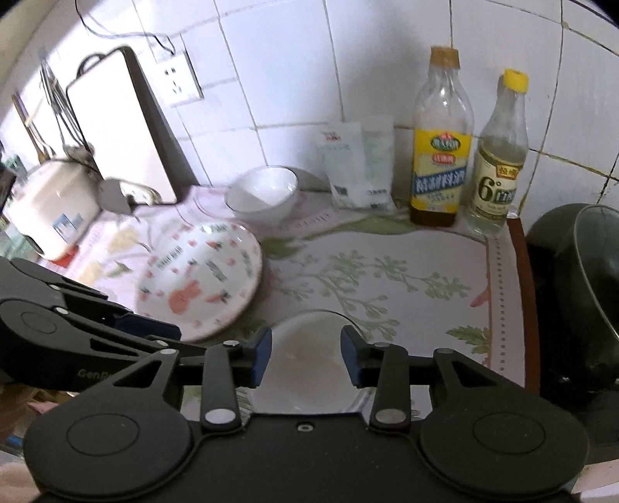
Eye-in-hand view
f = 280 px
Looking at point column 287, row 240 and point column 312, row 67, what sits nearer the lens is point column 312, row 67.
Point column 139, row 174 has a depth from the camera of 21.2 inches.
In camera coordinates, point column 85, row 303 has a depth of 5.9 inches.
